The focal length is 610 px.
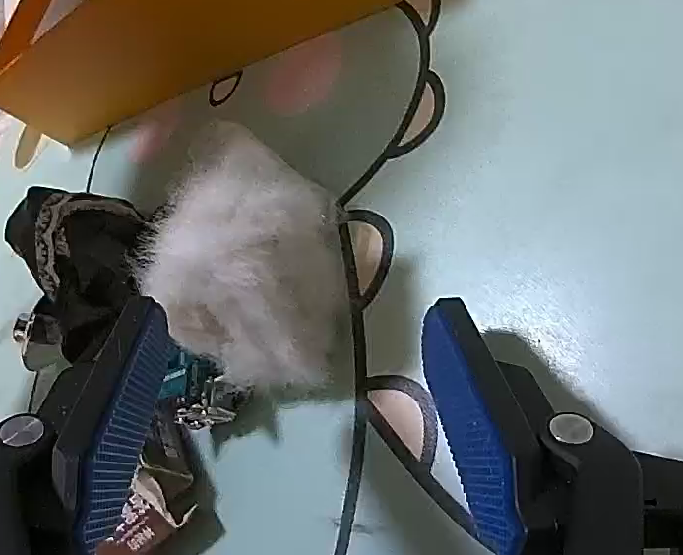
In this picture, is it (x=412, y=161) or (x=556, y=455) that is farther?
(x=412, y=161)

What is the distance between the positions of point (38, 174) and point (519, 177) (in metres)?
0.325

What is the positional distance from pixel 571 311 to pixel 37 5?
13.47 inches

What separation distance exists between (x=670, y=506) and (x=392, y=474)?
0.073 metres

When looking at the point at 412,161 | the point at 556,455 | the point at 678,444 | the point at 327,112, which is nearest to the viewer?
the point at 556,455

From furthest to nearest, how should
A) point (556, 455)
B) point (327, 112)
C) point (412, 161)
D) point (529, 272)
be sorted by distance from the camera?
point (327, 112) > point (412, 161) > point (529, 272) > point (556, 455)

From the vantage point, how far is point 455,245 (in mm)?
147

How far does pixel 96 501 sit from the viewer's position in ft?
0.250

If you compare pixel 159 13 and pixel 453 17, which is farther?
pixel 159 13

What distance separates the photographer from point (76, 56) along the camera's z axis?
23.4cm

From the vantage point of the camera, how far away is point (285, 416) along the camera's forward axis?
0.532 feet

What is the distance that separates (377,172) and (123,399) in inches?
4.10

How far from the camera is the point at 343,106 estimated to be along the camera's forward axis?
0.621 feet

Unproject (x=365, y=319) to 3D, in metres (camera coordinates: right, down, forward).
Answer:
(0.006, 0.011, 0.157)

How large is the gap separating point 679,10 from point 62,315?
0.216 metres

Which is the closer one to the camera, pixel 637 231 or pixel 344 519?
pixel 637 231

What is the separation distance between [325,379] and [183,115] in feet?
0.495

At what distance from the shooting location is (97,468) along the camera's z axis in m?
0.078

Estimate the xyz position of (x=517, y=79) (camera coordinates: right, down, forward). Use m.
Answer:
(0.047, -0.051, 0.149)

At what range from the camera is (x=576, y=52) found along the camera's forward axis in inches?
5.48

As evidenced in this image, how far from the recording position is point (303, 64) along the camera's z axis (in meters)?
0.209

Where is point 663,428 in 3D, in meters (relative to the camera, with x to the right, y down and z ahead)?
(0.061, 0.031, 0.103)

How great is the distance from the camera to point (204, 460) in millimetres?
176
